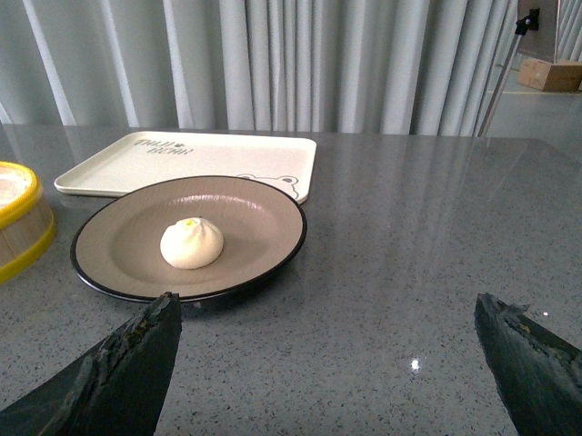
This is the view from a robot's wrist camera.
the plate seen at (265, 228) further from lens than the spot at (97, 106)
(Y/N) Answer: N
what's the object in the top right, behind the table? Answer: a brown cardboard-looking box
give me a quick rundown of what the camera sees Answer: A dark speckled tabletop with a taupe, black-rimmed plate holding a pale, bun-like item, and a cream tray with printed text behind it. A round yellow and wood-look container is cut off at the left edge, and two dark gripper fingers show at the bottom. Behind the table there's a white curtain and a brown box at the upper right.
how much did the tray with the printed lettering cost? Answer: Can't tell the tray's price from a photo.
Would you say the spot at (24, 244) sits under 0.2 metres away from the camera? (Y/N) Answer: N
